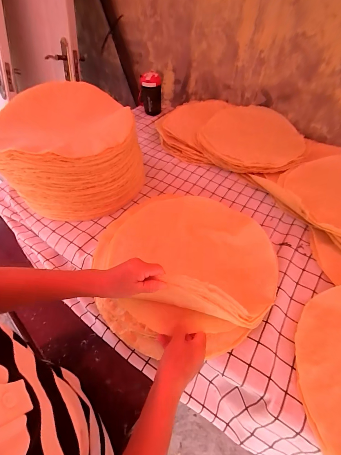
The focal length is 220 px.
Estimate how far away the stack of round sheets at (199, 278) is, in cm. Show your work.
Opposite edges: (92, 267), (277, 267)
Physical span ≈ 40.2 cm
Span in pixels = 277 - 92 = 185 px
Depth = focal length * physical span / span in pixels = 220 * 40.2 / 185 = 47.8 cm
